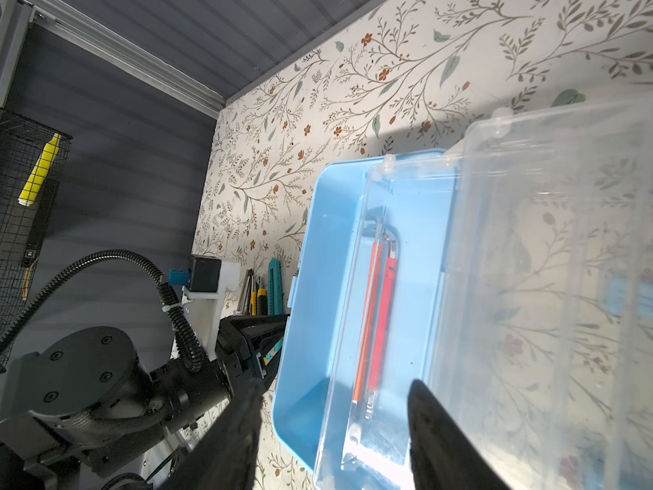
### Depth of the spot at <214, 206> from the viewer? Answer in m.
Around 0.657 m

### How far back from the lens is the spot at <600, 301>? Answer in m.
Around 0.182 m

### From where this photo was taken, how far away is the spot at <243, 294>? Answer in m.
Around 0.502 m

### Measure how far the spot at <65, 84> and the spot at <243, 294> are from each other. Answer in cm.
Around 55.2 cm

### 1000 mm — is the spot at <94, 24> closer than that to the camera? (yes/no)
Yes

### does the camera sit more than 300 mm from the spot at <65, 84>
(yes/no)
Yes

